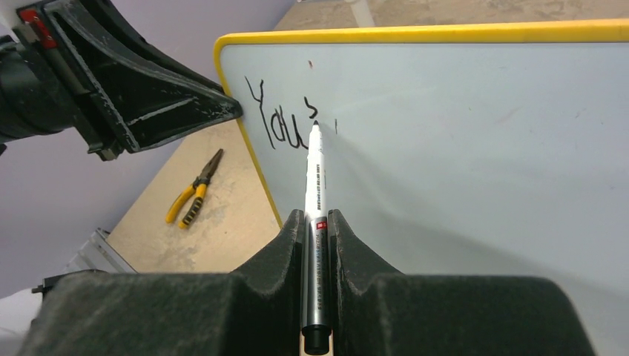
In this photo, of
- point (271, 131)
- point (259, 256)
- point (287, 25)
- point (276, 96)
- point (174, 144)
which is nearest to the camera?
point (259, 256)

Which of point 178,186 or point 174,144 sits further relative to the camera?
point 174,144

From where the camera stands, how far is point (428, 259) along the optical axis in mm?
225

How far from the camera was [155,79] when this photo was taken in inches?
8.53

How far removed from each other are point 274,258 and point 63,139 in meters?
0.636

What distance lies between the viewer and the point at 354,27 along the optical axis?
0.653 m

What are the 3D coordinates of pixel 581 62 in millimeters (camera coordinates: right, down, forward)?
(91, -42, 111)

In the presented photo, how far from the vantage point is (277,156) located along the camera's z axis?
25.9 centimetres

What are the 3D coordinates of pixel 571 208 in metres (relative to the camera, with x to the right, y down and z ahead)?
(0.113, 0.011, 0.143)

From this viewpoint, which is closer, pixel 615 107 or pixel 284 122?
pixel 615 107

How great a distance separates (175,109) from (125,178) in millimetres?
504

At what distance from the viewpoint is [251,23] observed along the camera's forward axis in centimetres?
76.9

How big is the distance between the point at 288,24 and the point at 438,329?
0.844m

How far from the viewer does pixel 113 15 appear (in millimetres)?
217

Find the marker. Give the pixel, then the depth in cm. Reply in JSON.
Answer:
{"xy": [314, 167], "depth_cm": 16.5}

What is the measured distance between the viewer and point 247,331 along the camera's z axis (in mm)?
45

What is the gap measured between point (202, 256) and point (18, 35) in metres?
0.373

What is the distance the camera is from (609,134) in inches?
4.66
